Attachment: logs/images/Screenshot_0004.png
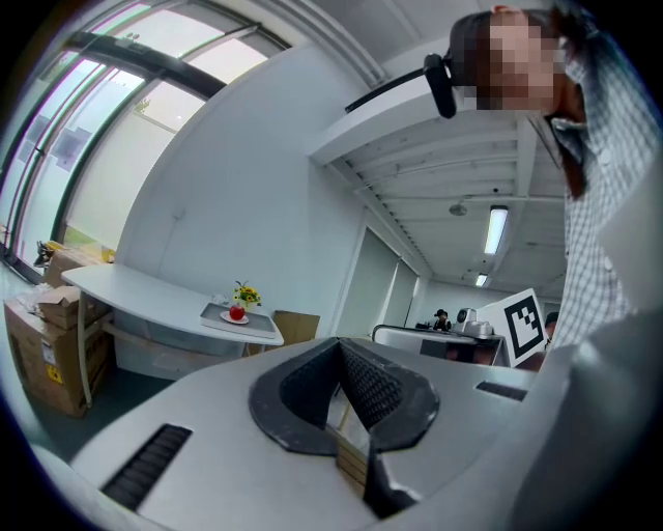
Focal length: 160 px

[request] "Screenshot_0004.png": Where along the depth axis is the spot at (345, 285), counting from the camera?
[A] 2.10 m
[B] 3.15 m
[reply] [A]
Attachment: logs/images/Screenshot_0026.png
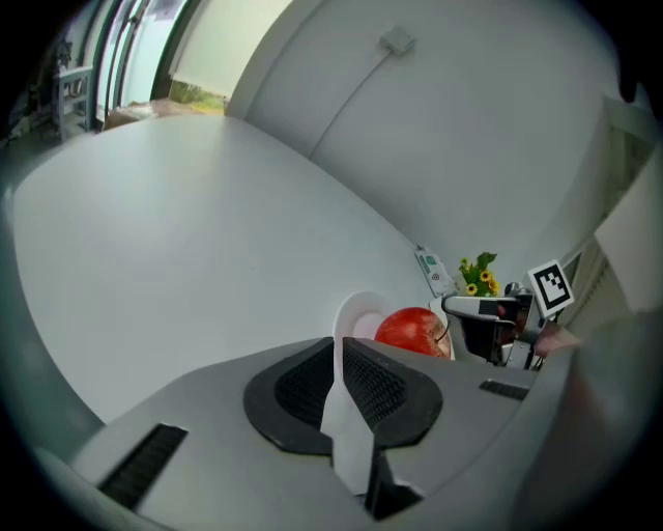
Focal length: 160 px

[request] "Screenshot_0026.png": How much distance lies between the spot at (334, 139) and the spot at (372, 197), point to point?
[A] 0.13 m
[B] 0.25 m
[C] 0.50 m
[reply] [B]
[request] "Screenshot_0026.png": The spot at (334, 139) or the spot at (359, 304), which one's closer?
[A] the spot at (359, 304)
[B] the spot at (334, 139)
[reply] [A]
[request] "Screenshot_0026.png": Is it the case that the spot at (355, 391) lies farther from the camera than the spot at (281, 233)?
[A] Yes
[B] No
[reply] [B]
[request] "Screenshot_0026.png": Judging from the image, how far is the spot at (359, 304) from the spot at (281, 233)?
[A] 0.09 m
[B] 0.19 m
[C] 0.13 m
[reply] [C]
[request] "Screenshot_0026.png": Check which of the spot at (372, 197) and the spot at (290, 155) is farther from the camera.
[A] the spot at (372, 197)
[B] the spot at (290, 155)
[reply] [A]
